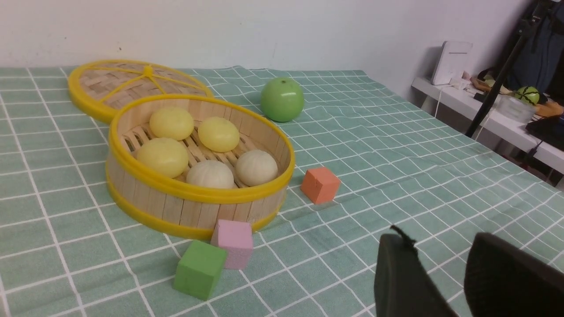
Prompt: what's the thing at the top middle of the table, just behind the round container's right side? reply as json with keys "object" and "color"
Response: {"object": "bell pepper", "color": "green"}

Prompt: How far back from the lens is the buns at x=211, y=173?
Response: 427 millimetres

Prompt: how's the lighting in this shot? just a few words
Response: bright and fairly even

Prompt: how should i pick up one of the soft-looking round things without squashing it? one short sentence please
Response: close the gripper gently around its sides and lift it straight up.

